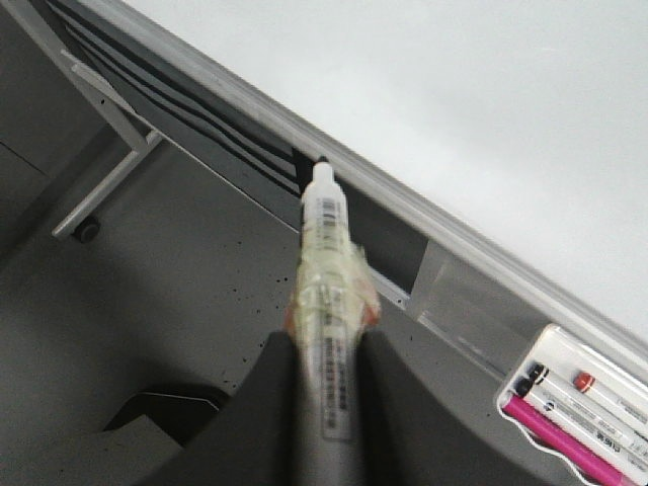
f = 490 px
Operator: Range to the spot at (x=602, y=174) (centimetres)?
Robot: 22.4 centimetres.
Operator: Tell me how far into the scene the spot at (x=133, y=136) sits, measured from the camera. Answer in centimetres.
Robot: 112.6 centimetres.
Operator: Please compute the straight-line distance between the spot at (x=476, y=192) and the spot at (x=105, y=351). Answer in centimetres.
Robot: 105.7 centimetres.
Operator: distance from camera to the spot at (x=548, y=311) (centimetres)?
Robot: 26.6 centimetres.
